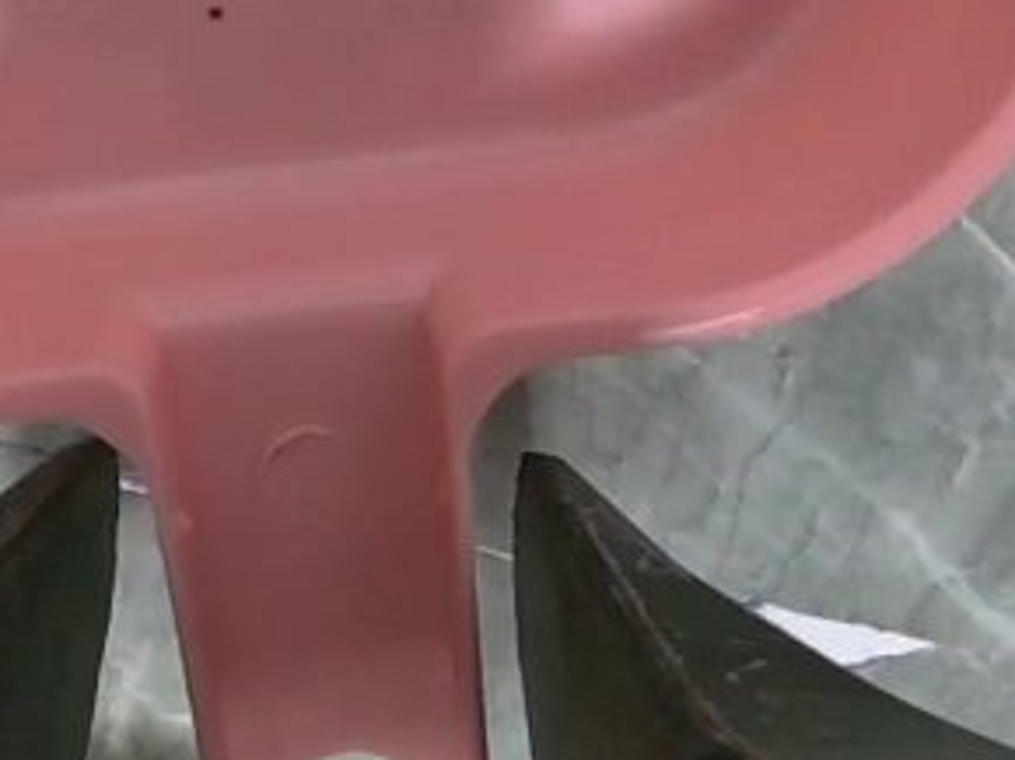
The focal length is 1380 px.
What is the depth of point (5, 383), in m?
0.113
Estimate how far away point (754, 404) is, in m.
0.155
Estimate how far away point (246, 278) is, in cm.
12.2
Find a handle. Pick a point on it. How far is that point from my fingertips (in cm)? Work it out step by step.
Where the fingertips would meet: at (315, 480), depth ≈ 14.9 cm
Handle: at (309, 485), depth ≈ 12.4 cm
Ahead = object depth − fingertip depth = 12.4 − 14.9 = -2.5 cm
Right of the fingertips ≈ 0.0 cm
Down from the fingertips ≈ -0.3 cm
Straight-line distance = √(ahead² + right² + down²) = √((-2.5)² + 0.0² + (-0.3)²) = 2.5 cm
